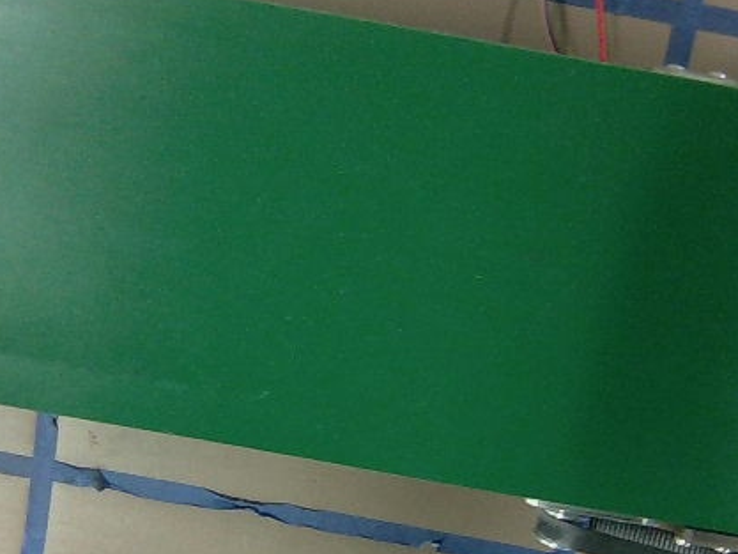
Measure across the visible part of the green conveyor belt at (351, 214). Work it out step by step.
True span ≈ 14.6 cm
Endpoints: (308, 456), (385, 27)
Span in pixels = sqrt((385 - 308)^2 + (456 - 27)^2) = 436 px
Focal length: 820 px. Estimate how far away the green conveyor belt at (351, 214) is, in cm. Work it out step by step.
Depth = focal length * true span / span in pixels = 820 * 14.6 / 436 = 27.5 cm
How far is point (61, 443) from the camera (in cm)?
36.9
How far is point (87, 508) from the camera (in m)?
0.374
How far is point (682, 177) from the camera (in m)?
0.273
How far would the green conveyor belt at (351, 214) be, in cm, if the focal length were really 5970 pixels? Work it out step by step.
Depth = focal length * true span / span in pixels = 5970 * 14.6 / 436 = 199.9 cm
